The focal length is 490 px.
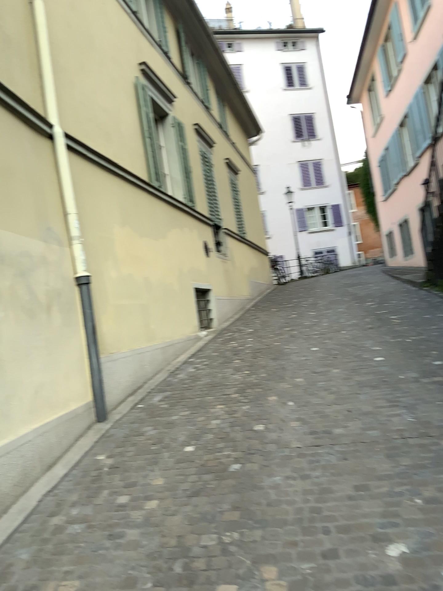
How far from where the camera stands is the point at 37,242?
4.07 meters

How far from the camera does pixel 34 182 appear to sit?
4.25 meters

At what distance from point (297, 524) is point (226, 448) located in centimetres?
116

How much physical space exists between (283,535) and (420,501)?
30.5 inches

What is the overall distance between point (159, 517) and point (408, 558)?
1.34m

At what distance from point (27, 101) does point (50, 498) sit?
3384 millimetres

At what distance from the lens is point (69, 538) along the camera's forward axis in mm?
2715

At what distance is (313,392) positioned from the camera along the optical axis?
4699 millimetres

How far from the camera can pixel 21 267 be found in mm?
3748

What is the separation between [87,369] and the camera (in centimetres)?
472

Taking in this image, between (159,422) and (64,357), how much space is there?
1.02 metres

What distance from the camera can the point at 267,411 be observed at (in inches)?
172

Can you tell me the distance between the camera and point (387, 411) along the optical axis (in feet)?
13.1

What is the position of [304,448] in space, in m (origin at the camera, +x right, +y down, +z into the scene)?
(0.58, 1.09, 3.49)

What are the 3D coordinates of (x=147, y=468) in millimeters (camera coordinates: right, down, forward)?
(-528, 1235, 3469)

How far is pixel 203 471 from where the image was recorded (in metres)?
3.32

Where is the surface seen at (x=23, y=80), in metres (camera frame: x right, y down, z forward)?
(-1.80, -1.93, 4.45)

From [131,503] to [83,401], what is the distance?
166cm
